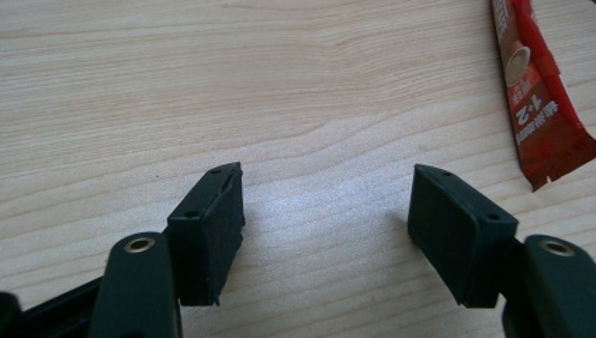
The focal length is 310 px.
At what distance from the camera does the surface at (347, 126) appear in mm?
I'd say 133 millimetres.
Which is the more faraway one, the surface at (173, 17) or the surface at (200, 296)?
I'd go with the surface at (173, 17).
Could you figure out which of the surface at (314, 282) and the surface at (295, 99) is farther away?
The surface at (295, 99) is farther.
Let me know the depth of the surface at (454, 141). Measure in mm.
About 129 millimetres.
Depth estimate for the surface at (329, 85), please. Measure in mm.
Roughly 144 millimetres from the viewpoint.
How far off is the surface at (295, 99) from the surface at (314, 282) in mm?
Estimated: 80 millimetres.
